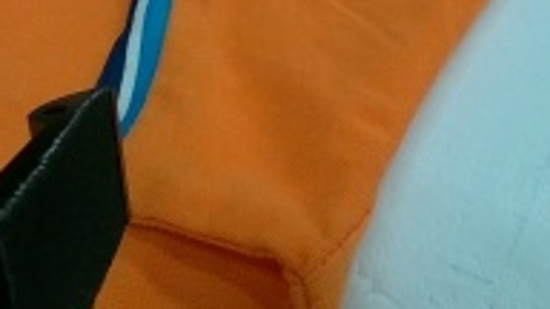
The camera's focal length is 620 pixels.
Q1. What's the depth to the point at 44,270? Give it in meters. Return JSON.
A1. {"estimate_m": 0.081}

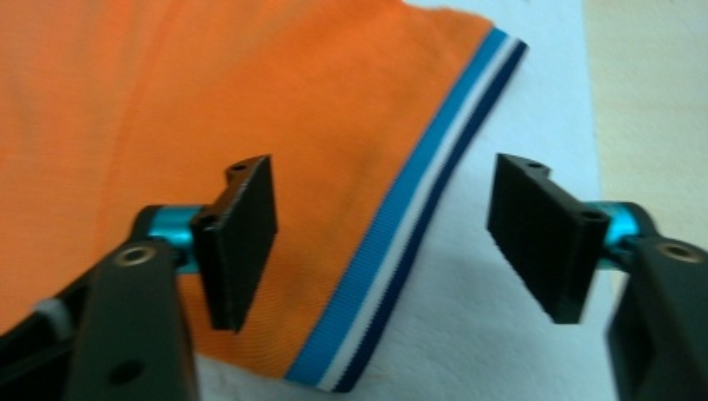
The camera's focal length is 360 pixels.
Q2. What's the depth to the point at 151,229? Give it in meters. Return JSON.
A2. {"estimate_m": 0.078}

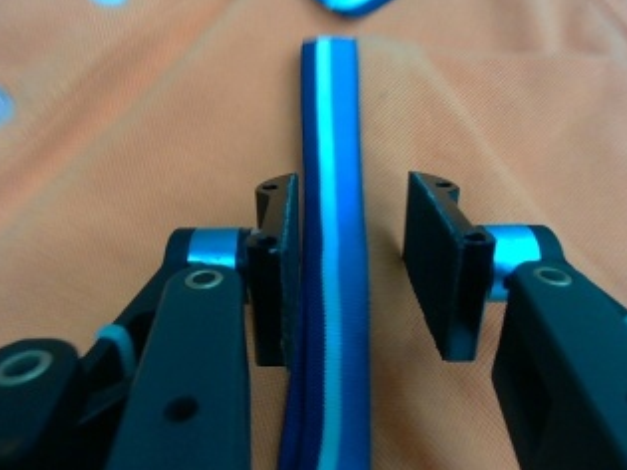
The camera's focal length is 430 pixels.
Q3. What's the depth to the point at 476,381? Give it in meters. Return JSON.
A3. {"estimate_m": 0.105}

